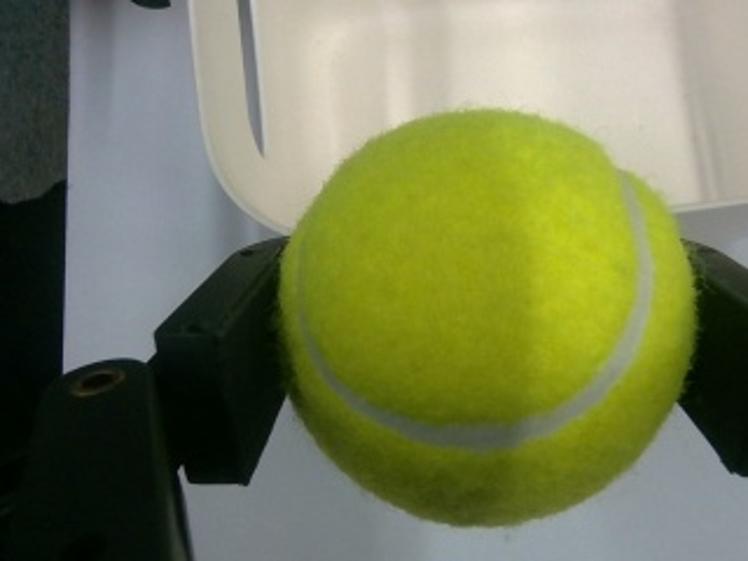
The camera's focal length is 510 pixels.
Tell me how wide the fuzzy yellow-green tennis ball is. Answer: About 63 mm
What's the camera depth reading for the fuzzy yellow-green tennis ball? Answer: About 67 mm
